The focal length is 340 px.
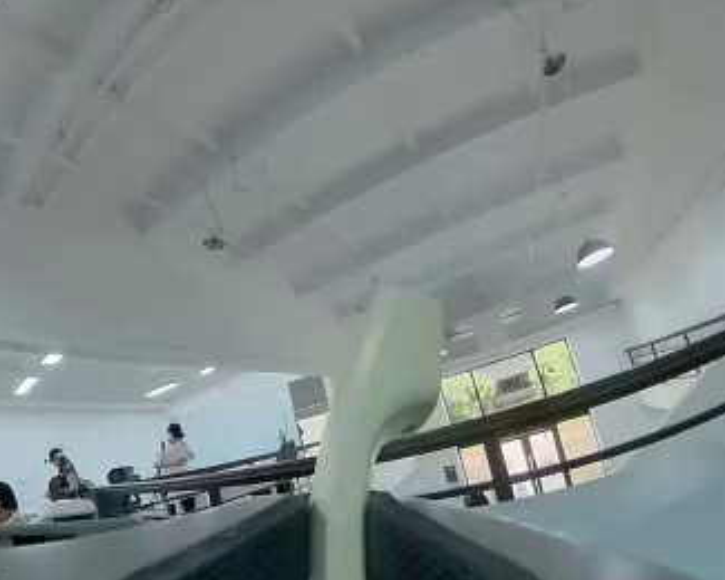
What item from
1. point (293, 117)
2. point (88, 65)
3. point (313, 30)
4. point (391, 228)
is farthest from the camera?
point (391, 228)

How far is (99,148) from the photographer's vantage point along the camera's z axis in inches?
98.25

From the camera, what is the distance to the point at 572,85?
10.702 ft

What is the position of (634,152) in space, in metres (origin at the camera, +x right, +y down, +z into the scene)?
(4.093, -2.158, 4.228)

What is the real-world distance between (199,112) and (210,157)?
525 mm

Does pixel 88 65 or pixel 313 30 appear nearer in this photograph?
pixel 88 65

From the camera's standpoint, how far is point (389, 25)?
241.5 cm

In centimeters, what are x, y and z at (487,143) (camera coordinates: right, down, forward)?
(154.6, -183.1, 396.6)

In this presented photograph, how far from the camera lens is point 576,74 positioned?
312.7cm

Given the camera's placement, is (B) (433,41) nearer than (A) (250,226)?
Yes

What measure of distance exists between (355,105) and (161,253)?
9.516 ft

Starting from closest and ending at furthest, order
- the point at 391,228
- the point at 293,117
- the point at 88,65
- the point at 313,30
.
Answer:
the point at 88,65 → the point at 313,30 → the point at 293,117 → the point at 391,228

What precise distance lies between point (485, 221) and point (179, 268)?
4549 millimetres

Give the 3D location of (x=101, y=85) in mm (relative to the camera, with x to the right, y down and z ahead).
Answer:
(-1850, -1536, 1890)

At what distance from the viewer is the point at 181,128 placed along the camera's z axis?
105.58 inches

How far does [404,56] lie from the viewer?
2.580 meters

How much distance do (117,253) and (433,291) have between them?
549.4 cm

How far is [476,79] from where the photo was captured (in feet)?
10.176

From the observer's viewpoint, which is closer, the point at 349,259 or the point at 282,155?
the point at 282,155

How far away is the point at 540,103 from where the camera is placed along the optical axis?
3407mm

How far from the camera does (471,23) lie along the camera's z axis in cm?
234.3

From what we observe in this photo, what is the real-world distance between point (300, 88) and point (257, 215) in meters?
1.857

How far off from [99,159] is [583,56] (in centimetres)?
492.9
